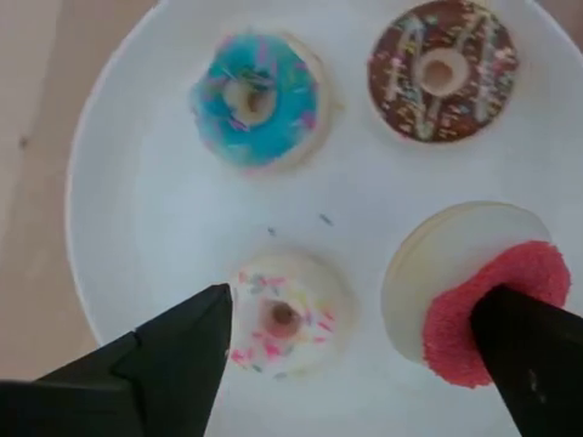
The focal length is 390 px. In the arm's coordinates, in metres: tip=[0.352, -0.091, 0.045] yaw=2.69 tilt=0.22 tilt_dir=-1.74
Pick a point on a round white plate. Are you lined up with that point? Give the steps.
Round white plate: at (126, 182)
Where the gripper would land: (344, 251)
Offset right in the image ≈ -0.085 m
Offset up in the image ≈ 0.029 m
Image right, in the arm's axes = (cos(yaw), sin(yaw)) = (cos(2.69), sin(2.69)) = (-0.900, 0.436)
Image up, in the arm's axes = (-sin(yaw), cos(yaw)) = (-0.436, -0.900)
Move = offset right × image right + offset up × image up = -0.085 × (-0.900, 0.436) + 0.029 × (-0.436, -0.900) = (0.064, -0.063) m
New position = tip + move = (0.352, -0.091) + (0.064, -0.063) = (0.416, -0.154) m
Distance to move = √(0.064² + (-0.063)²) = 0.090 m
Lined up (within 0.02 m)? 0.090 ≥ 0.02, so no
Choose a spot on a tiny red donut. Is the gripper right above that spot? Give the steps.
Tiny red donut: at (451, 328)
Where the gripper would land: (344, 251)
Offset right in the image ≈ 0.026 m
Offset up in the image ≈ -0.006 m
Image right, in the arm's axes = (cos(yaw), sin(yaw)) = (cos(2.69), sin(2.69)) = (-0.900, 0.436)
Image up, in the arm's axes = (-sin(yaw), cos(yaw)) = (-0.436, -0.900)
Move = offset right × image right + offset up × image up = 0.026 × (-0.900, 0.436) + (-0.006) × (-0.436, -0.900) = (-0.021, 0.017) m
New position = tip + move = (0.352, -0.091) + (-0.021, 0.017) = (0.331, -0.074) m
Distance to move = √((-0.021)² + 0.017²) = 0.027 m
Lined up (within 0.02 m)? 0.027 ≥ 0.02, so no
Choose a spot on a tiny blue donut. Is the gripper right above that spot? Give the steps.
Tiny blue donut: at (254, 103)
Where the gripper would land: (344, 251)
Offset right in the image ≈ -0.033 m
Offset up in the image ≈ 0.057 m
Image right, in the arm's axes = (cos(yaw), sin(yaw)) = (cos(2.69), sin(2.69)) = (-0.900, 0.436)
Image up, in the arm's axes = (-sin(yaw), cos(yaw)) = (-0.436, -0.900)
Move = offset right × image right + offset up × image up = -0.033 × (-0.900, 0.436) + 0.057 × (-0.436, -0.900) = (0.005, -0.066) m
New position = tip + move = (0.352, -0.091) + (0.005, -0.066) = (0.357, -0.157) m
Distance to move = √(0.005² + (-0.066)²) = 0.066 m
Lined up (within 0.02 m)? 0.066 ≥ 0.02, so no
